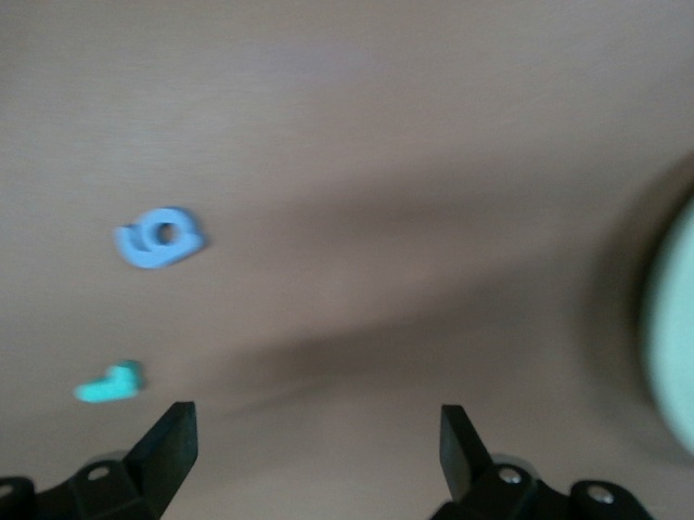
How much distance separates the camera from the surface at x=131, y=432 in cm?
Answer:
21.6
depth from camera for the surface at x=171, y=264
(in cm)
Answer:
20.0
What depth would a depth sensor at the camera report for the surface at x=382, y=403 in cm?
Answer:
22.4
